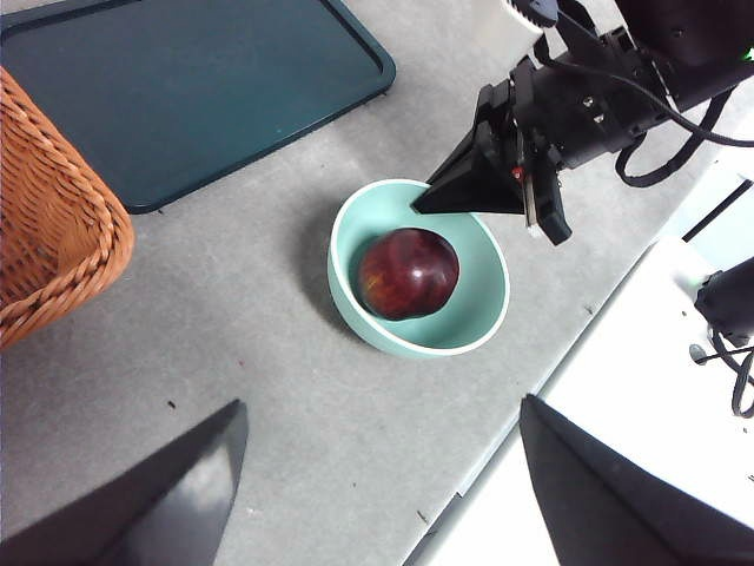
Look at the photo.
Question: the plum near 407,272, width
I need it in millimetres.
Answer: 64

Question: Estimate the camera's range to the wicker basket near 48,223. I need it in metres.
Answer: 0.285

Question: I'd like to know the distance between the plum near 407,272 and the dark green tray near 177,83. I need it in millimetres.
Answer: 216

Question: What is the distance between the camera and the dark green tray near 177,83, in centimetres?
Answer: 37.7

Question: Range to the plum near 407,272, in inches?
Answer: 12.6

